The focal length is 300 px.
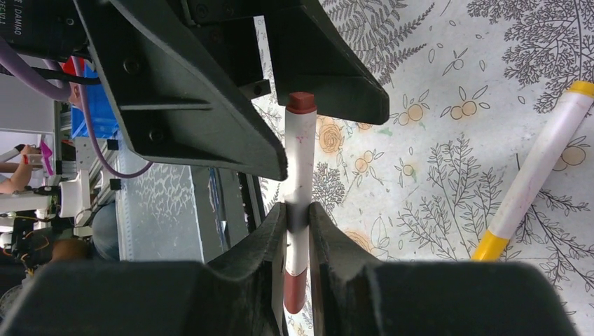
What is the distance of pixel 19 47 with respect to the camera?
0.158 meters

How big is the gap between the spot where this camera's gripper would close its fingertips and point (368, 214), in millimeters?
119

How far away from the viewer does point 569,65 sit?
0.537 ft

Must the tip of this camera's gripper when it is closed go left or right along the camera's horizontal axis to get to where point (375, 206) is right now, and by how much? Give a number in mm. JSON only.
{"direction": "right", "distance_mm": 62}

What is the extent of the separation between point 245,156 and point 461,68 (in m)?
0.172

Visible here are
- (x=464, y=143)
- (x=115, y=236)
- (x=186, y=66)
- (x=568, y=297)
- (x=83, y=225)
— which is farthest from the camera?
(x=83, y=225)

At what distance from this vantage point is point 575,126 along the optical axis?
0.520 feet

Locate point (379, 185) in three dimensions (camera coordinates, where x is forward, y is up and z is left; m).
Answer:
(0.245, -0.012, -0.064)

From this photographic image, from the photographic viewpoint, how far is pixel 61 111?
2.047 m

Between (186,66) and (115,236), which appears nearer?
(186,66)

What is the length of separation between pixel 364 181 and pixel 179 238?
0.372 meters

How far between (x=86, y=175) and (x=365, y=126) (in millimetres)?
1007

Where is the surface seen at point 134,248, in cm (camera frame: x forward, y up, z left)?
(67.7, -17.4, 37.1)

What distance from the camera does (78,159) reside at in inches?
77.47

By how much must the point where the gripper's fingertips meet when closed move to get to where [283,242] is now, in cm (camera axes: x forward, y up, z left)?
(-3.8, -0.8, 0.5)

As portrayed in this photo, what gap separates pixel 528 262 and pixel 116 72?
234mm

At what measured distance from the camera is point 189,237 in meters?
0.479

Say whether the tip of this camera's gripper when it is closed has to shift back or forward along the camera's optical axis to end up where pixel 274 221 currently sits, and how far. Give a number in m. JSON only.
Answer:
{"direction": "back", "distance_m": 0.037}

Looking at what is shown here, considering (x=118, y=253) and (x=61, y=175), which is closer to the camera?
(x=118, y=253)

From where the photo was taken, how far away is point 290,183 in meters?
0.136

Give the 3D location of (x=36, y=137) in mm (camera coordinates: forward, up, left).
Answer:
(1977, 224, 1741)

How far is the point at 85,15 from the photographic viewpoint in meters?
0.109

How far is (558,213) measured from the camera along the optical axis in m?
0.166

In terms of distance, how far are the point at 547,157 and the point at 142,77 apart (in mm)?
211

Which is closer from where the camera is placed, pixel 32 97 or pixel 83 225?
pixel 83 225

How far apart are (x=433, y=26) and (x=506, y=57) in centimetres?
5.6

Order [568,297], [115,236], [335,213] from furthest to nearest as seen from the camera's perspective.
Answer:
1. [115,236]
2. [335,213]
3. [568,297]
